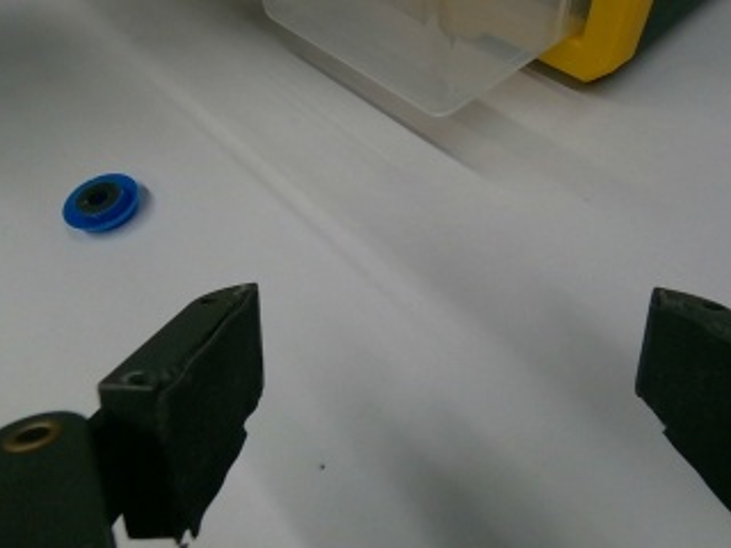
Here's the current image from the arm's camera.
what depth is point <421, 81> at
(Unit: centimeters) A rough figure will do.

19

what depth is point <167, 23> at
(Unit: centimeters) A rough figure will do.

29

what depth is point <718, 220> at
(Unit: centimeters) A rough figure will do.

17

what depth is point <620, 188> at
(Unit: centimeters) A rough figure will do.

19

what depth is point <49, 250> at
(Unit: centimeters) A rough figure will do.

20

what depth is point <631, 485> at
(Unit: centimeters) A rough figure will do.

13

